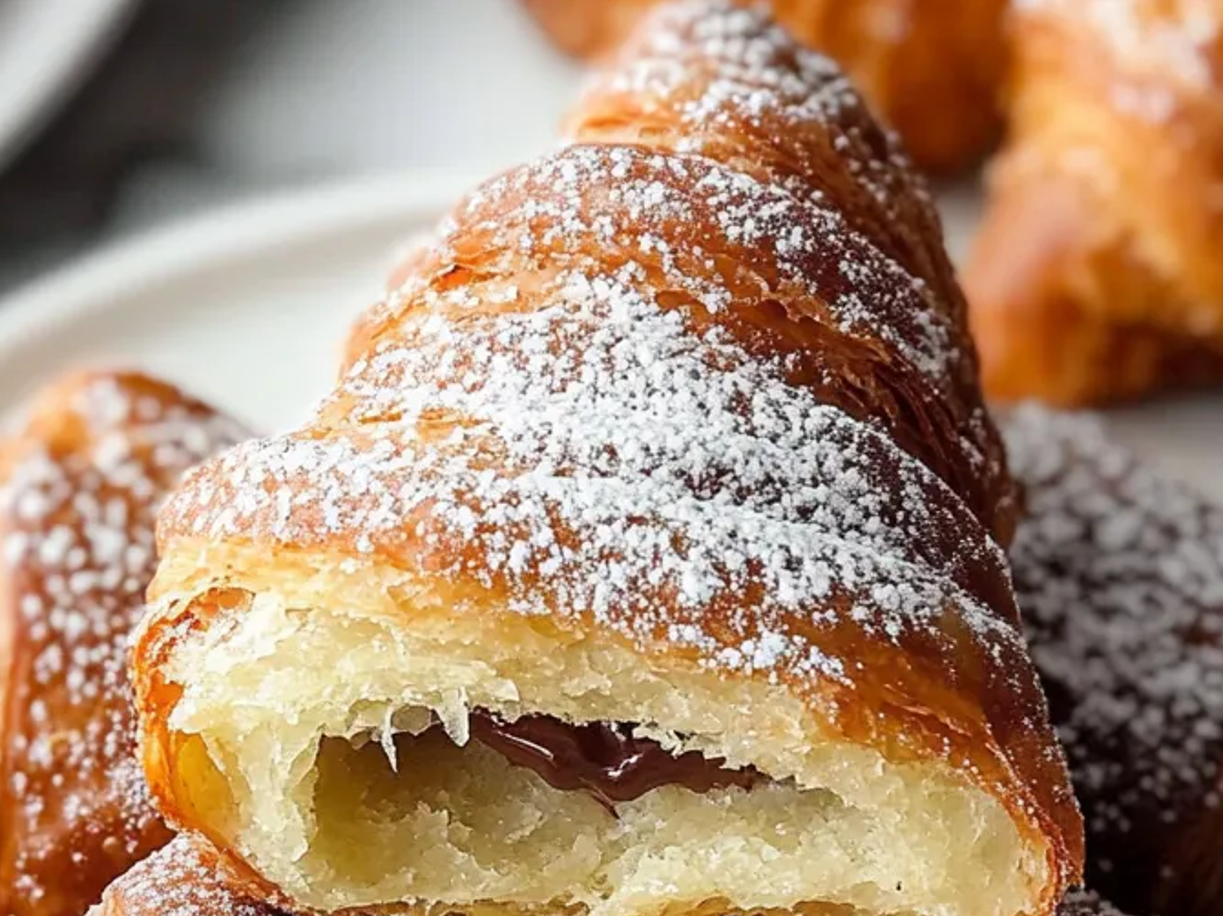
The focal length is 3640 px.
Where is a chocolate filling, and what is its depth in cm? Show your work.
Position in the image: (606, 756)
Edges: (471, 734), (763, 783)
Size in pixels = sqrt((763 - 471)**2 + (783 - 734)**2) = 296 px
Real size ~ 3.0 cm
Depth = focal length * real size / size in pixels = 3640 * 3.0 / 296 = 36.9 cm
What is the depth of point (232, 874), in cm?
37.0
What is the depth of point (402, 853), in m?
0.371
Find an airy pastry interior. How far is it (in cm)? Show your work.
Position in the image: (535, 853)
Edges: (176, 710), (1035, 874)
Size in pixels = sqrt((1035 - 176)**2 + (874 - 710)**2) = 875 px
Real size ~ 8.7 cm
Depth = focal length * real size / size in pixels = 3640 * 8.7 / 875 = 36.2 cm
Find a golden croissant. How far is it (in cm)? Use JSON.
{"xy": [628, 559], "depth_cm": 34.7}
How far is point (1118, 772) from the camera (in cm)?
40.8
